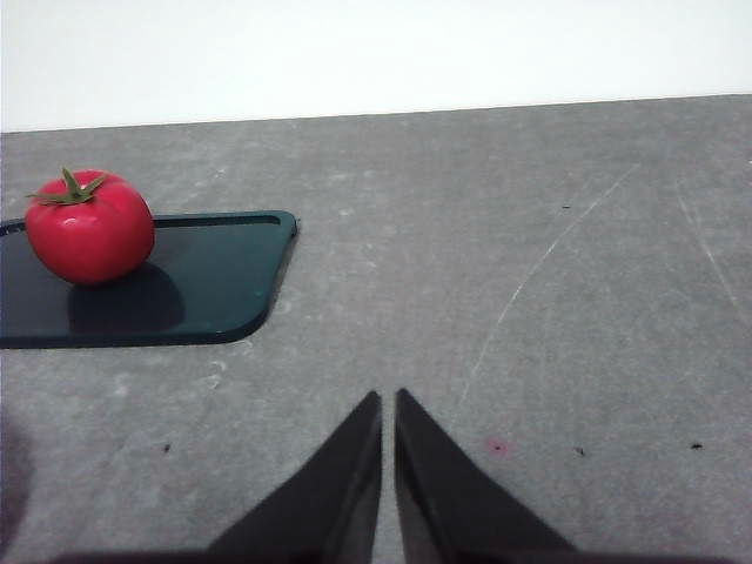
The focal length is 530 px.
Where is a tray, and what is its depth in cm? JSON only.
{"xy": [207, 282], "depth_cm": 36.9}
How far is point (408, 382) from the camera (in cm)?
28.4
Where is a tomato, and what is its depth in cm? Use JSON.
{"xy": [89, 223], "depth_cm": 34.0}
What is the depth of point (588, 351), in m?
0.30
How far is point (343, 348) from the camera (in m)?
0.31
